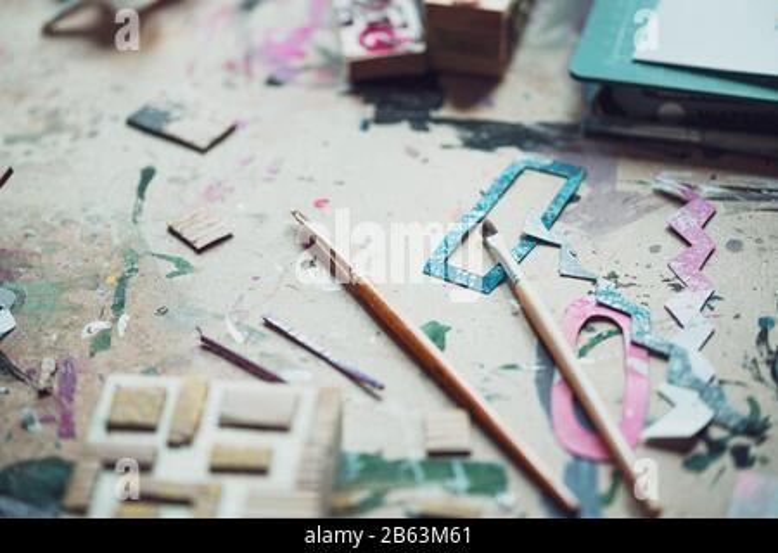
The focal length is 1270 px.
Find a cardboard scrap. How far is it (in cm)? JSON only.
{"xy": [182, 123], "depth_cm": 64.1}
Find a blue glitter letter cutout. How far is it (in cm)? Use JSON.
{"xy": [484, 209], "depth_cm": 58.1}
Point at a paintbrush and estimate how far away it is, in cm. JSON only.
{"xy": [438, 367], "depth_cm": 51.5}
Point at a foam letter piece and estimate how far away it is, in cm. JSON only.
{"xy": [631, 386], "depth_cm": 51.1}
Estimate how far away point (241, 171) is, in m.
0.614
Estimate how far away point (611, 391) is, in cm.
51.2
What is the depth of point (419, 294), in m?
0.550
